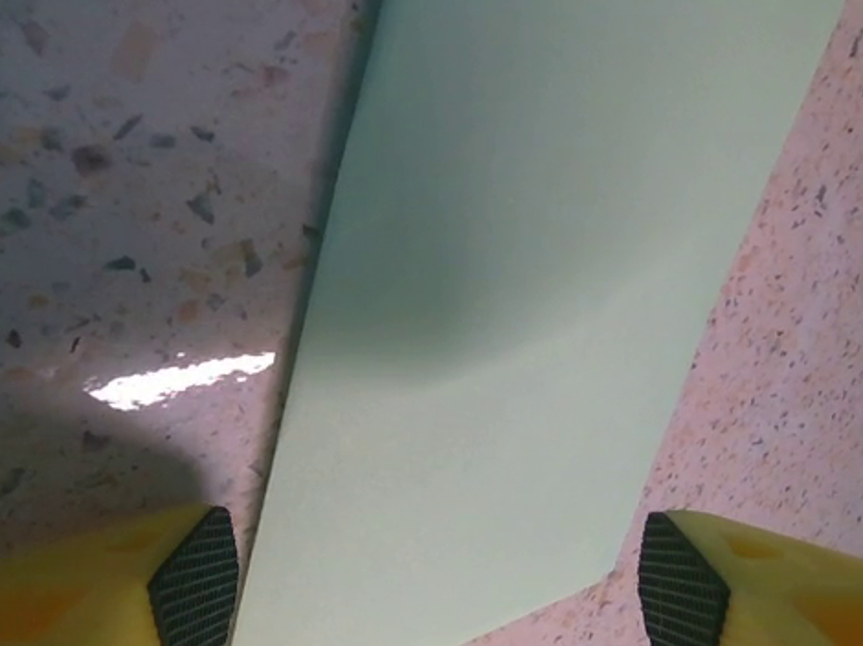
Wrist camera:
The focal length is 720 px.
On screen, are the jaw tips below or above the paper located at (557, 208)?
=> In the photo, the jaw tips are below the paper located at (557, 208).
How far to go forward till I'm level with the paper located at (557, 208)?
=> About 1.5in, forward only.
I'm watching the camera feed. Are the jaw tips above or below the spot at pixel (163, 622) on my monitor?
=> The jaw tips appear above the spot at pixel (163, 622) in the shot.
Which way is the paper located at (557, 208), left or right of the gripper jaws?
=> Looks like right.
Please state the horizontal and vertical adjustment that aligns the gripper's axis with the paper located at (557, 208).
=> Shift 0.7in right and 1.3in up.
